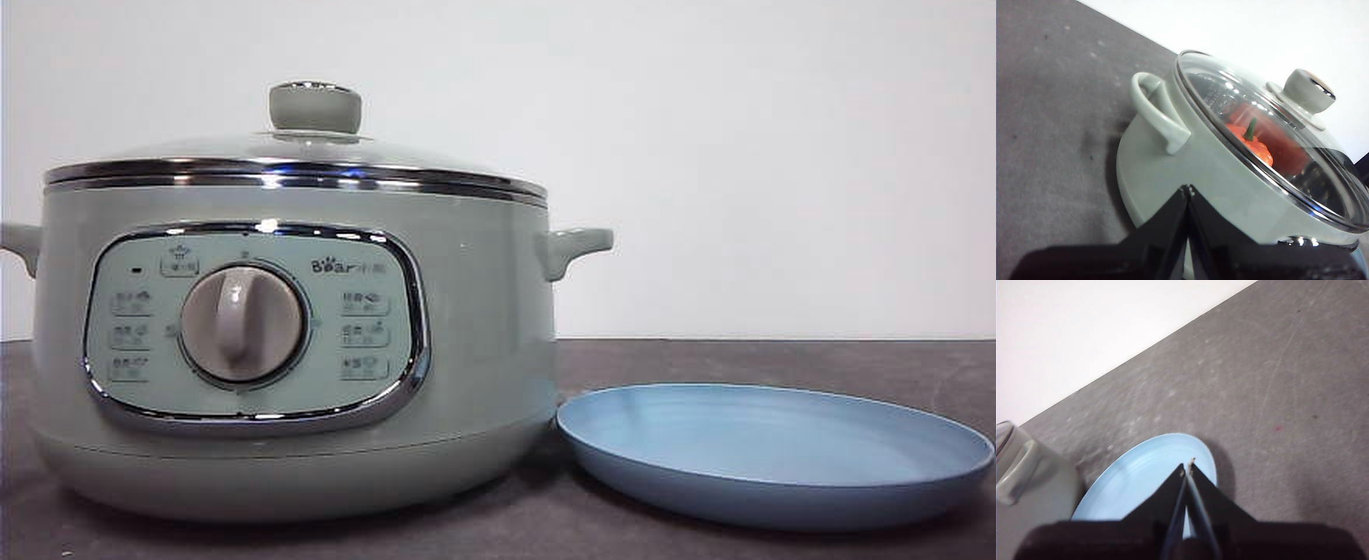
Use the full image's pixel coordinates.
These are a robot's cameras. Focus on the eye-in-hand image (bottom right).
(1) How far is the blue plate seen at column 1133, row 484 from where the fingertips are?
Solution: approximately 230 millimetres
